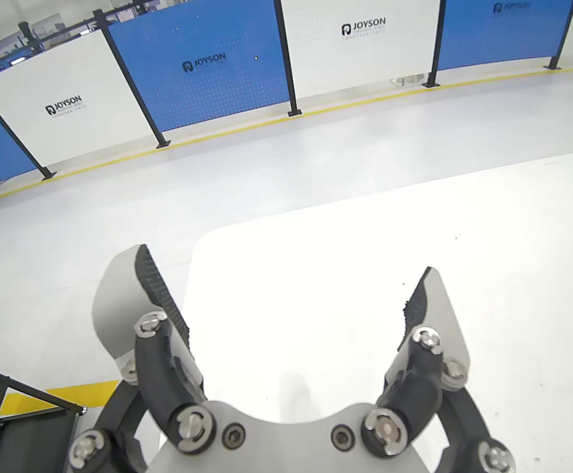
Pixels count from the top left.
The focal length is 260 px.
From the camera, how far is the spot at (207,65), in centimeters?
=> 217.9 centimeters
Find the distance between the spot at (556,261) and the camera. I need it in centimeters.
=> 29.0 centimeters
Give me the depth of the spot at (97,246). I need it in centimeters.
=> 167.2 centimeters
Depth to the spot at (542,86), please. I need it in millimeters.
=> 2204 millimeters
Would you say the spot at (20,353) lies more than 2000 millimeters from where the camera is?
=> nope
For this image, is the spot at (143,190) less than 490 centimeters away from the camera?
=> yep
